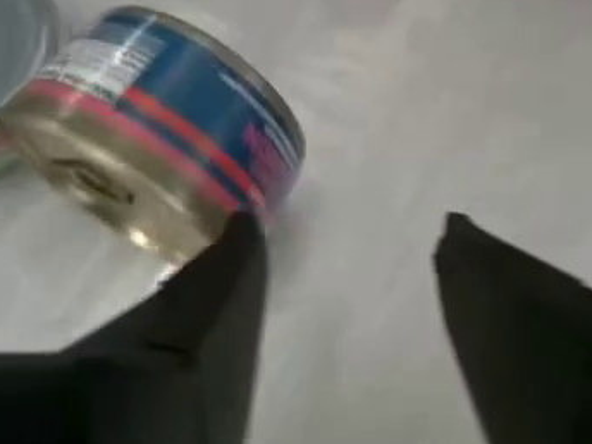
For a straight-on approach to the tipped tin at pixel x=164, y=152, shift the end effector 41 mm to the left and 10 mm up.
